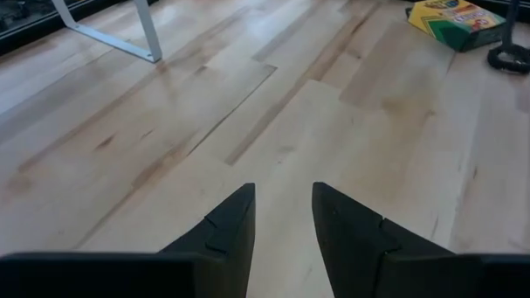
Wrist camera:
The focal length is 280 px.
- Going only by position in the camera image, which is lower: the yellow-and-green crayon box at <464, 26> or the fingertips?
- The fingertips.
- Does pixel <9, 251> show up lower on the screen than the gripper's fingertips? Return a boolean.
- True.
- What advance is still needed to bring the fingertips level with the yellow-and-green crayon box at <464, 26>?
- About 287 mm.
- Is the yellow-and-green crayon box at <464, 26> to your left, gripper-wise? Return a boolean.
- False
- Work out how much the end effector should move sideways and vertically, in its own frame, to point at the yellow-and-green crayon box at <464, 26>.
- Right 249 mm; up 74 mm.
